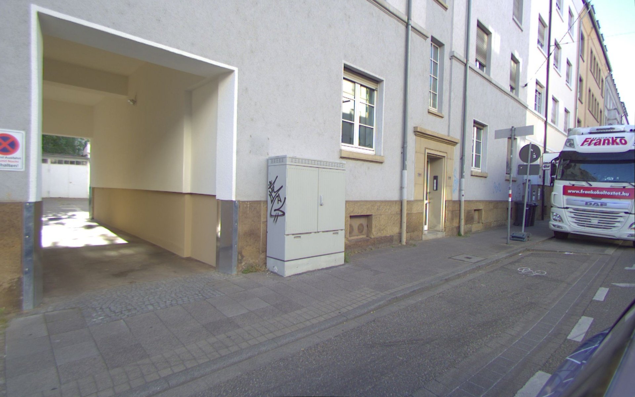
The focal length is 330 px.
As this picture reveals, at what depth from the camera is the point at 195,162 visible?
6124 millimetres

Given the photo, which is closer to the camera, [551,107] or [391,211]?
[391,211]

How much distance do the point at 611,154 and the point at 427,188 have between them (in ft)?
17.9

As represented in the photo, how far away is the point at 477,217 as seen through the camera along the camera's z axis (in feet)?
39.9

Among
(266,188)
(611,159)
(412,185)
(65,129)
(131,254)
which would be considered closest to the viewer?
(266,188)

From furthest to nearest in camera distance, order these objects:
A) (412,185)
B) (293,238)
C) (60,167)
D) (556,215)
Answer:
1. (60,167)
2. (556,215)
3. (412,185)
4. (293,238)

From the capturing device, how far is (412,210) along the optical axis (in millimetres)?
8670

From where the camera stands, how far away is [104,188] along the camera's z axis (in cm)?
1145

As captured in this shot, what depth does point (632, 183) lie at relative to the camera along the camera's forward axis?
31.2ft

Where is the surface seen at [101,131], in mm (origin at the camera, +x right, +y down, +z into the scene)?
(-7315, -2114, 11348)

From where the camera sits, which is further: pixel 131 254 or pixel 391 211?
pixel 391 211

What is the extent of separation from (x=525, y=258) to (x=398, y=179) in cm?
330

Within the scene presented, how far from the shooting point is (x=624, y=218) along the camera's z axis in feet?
31.6

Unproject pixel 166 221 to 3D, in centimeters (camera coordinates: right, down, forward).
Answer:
(-316, 55, 705)

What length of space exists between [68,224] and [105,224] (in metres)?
1.03

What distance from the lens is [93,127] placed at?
1241 centimetres

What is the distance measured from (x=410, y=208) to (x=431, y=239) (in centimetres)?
127

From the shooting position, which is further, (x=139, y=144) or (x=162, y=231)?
(x=139, y=144)

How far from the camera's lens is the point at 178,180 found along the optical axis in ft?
20.9

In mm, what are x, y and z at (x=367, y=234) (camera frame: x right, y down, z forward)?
(1250, 887, 7622)

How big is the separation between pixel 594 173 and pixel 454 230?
4540mm

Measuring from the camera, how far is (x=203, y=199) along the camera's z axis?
19.8 feet

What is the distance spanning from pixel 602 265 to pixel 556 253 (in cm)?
107
